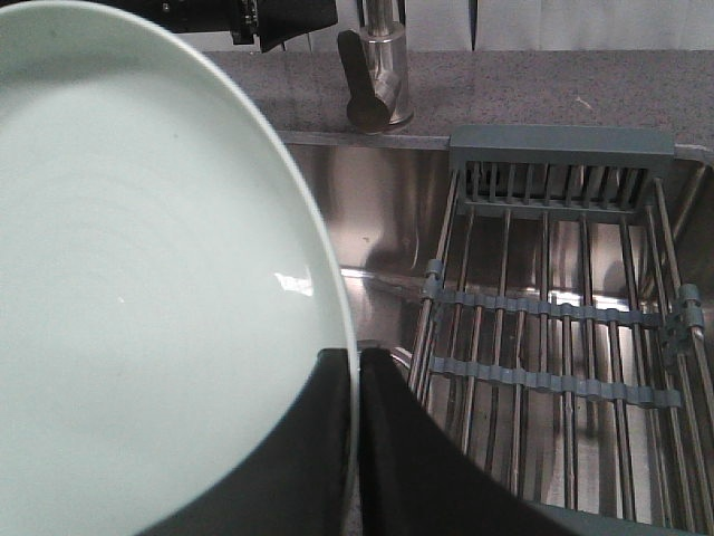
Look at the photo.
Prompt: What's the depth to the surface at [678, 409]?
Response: 39.5 centimetres or so.

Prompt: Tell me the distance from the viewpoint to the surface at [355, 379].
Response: It's roughly 10.4 centimetres from the lens.

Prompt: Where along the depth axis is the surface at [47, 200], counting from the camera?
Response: It's 17.3 centimetres away.

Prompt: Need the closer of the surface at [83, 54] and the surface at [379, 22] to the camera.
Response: The surface at [83, 54] is nearer the lens.

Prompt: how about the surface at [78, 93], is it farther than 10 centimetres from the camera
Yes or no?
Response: yes

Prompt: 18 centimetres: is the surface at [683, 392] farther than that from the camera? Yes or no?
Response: yes

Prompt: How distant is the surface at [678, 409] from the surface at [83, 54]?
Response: They're about 41.9 centimetres apart.

